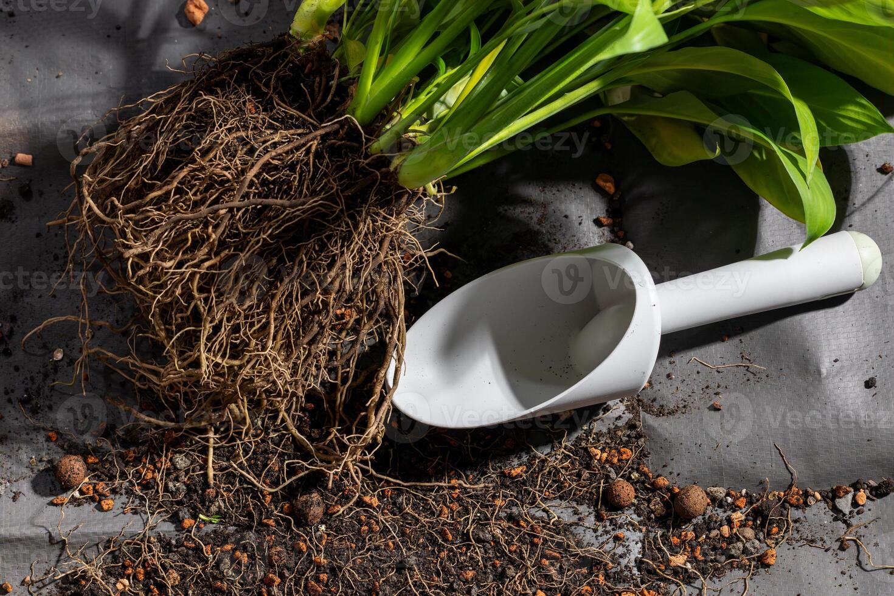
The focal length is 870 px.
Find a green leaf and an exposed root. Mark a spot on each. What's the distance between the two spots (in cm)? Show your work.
Green leaf: at (759, 154), depth ≈ 43.3 cm
Exposed root: at (250, 256), depth ≈ 41.4 cm
Gap in the image plane ≈ 25.5 cm
Depth gap = 43.3 - 41.4 = 1.9 cm
Distance = √(gap in the image plane² + depth gap²) = √(25.5² + 1.9²) = 25.6 cm
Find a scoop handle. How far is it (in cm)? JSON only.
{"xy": [772, 281], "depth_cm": 44.0}
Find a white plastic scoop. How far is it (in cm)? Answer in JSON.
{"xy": [593, 325], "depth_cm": 44.9}
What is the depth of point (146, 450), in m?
0.46
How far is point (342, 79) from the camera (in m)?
0.42
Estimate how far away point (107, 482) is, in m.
0.46
